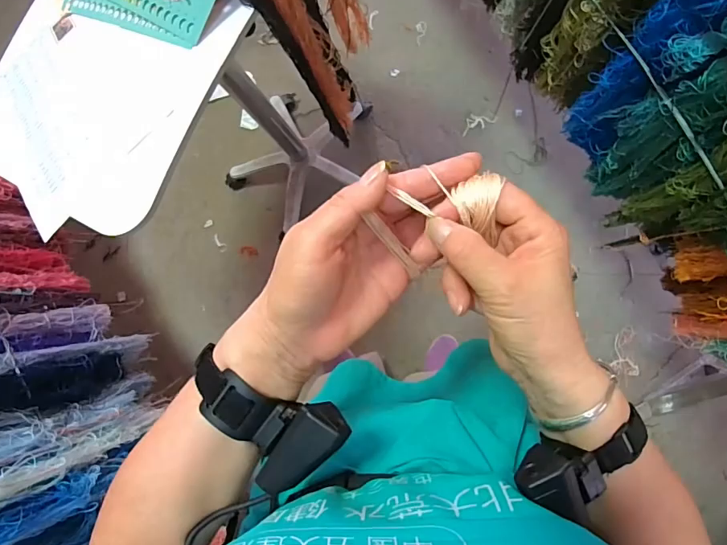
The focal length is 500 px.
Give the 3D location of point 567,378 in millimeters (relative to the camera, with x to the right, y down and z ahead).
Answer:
(116, 60, 262)

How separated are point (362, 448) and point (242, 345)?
0.490ft

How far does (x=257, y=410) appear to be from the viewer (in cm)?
28.9

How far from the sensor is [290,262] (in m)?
0.27

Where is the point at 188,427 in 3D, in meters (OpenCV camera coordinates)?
(-0.108, 0.095, 0.283)

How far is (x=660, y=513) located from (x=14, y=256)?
100.0 cm

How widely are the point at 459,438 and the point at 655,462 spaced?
0.15 metres

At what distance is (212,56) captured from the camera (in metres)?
0.45

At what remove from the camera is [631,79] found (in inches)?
23.30

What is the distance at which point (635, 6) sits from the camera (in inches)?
19.31

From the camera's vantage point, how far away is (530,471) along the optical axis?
0.26m

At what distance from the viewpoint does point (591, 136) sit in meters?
0.80

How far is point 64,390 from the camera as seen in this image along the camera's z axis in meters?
0.71

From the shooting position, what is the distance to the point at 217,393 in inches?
11.23

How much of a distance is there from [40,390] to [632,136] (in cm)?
102.2

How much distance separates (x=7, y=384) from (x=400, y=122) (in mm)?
1179

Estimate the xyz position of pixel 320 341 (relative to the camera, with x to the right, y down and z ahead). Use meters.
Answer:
(-0.026, 0.041, 0.295)
